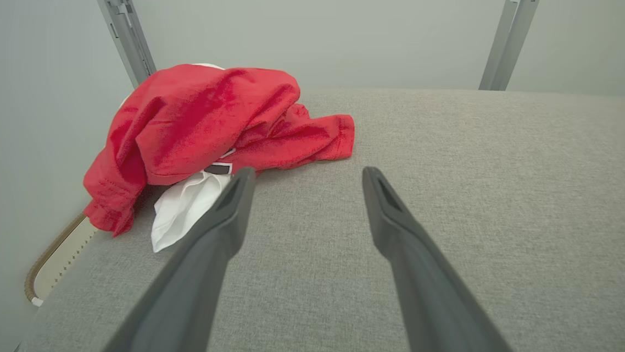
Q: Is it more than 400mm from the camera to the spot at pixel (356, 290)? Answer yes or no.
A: no
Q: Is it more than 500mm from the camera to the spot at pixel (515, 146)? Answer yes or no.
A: no
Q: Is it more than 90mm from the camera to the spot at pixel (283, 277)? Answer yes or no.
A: yes
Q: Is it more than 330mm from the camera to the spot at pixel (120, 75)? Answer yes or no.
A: yes
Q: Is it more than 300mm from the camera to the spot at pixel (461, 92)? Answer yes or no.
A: yes
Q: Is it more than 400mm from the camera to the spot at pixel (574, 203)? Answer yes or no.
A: no
